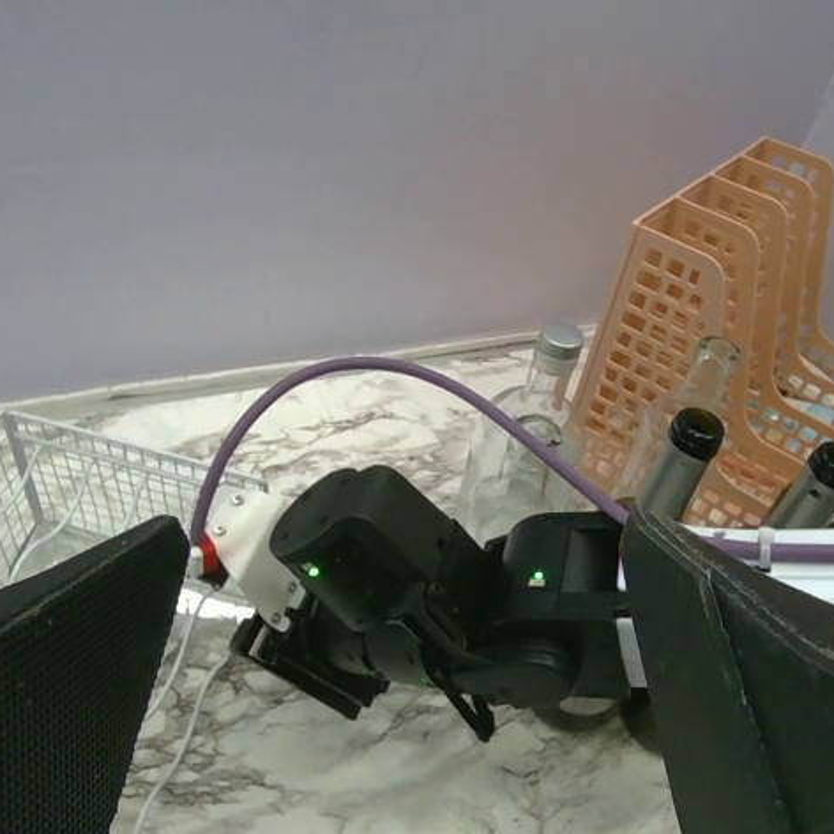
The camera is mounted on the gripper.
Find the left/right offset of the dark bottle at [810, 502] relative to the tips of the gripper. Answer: right: 21.3cm
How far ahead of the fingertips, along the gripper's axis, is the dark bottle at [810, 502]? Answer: approximately 15.8cm
